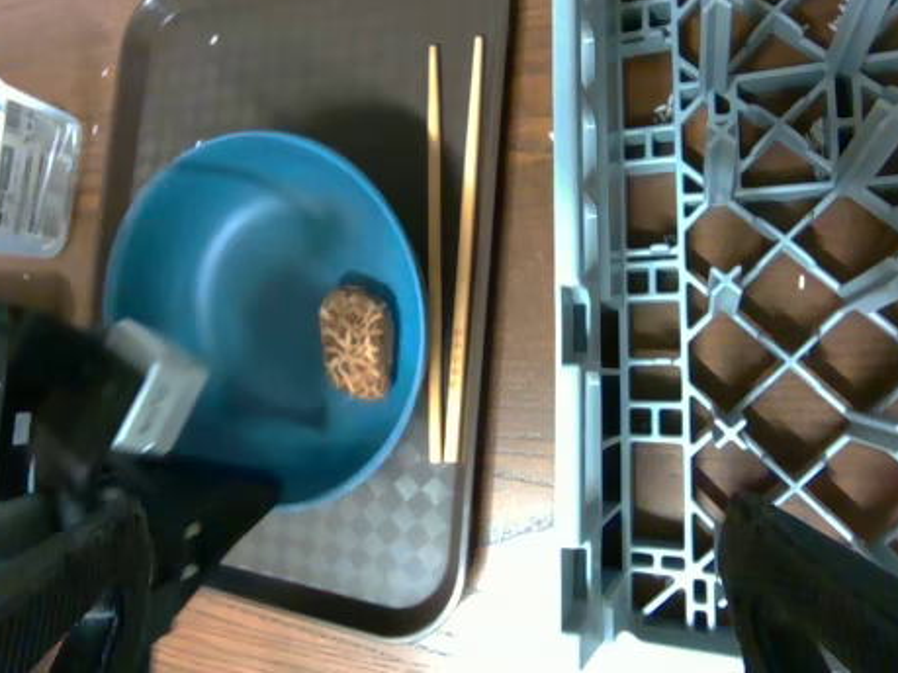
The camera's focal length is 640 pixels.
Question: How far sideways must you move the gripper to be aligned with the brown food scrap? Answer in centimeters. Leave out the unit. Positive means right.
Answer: -4.6

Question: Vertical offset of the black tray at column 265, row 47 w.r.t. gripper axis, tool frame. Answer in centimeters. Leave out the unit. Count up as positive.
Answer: +6.0

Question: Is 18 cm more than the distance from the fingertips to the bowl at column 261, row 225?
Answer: no

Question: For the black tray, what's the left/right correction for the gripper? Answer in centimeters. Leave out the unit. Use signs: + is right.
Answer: -12.2

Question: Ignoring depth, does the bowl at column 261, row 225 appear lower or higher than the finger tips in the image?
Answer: higher

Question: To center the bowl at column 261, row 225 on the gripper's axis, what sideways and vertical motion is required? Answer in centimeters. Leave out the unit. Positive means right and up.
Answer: -11.1, -3.9

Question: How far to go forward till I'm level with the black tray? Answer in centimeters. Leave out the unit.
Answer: 39.5

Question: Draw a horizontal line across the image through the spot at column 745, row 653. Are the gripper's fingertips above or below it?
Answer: above

